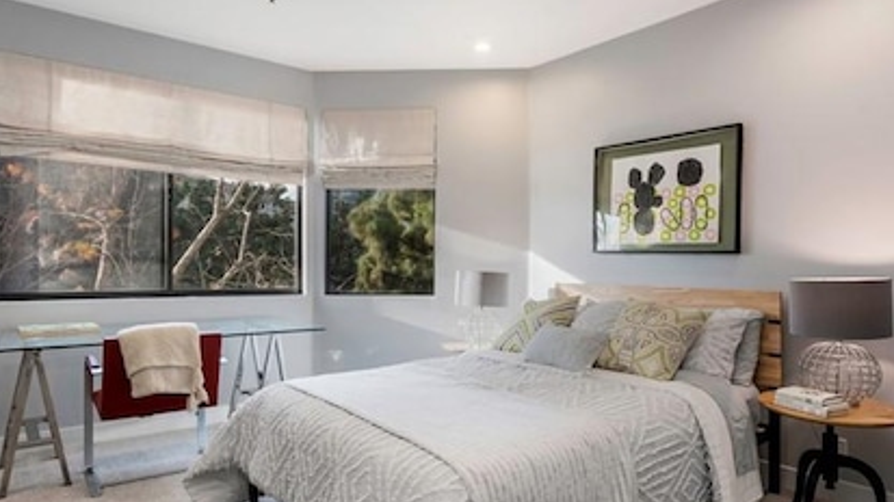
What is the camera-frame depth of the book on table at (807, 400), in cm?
245.5
